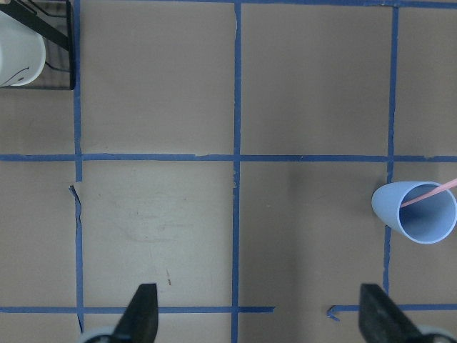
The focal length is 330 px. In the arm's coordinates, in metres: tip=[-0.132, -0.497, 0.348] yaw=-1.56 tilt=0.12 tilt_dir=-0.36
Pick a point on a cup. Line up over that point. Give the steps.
Cup: pixel (427, 221)
Going straight down, the gripper lands at: (230, 209)
Offset right in the picture ≈ 0.276 m
Offset up in the picture ≈ -0.019 m
Picture right, in the arm's axes = (cos(yaw), sin(yaw)) = (cos(-1.56), sin(-1.56)) = (0.011, -1.000)
Picture up, in the arm's axes = (-sin(yaw), cos(yaw)) = (1.000, 0.011)
Move = offset right × picture right + offset up × picture up = 0.276 × (0.011, -1.000) + (-0.019) × (1.000, 0.011) = (-0.016, -0.276) m
Target = tip + move = (-0.132, -0.497) + (-0.016, -0.276) = (-0.148, -0.773) m
Length of the move = √((-0.016)² + (-0.276)²) = 0.276 m
Lined up before the move (within 0.02 m)? 0.276 ≥ 0.02, so no
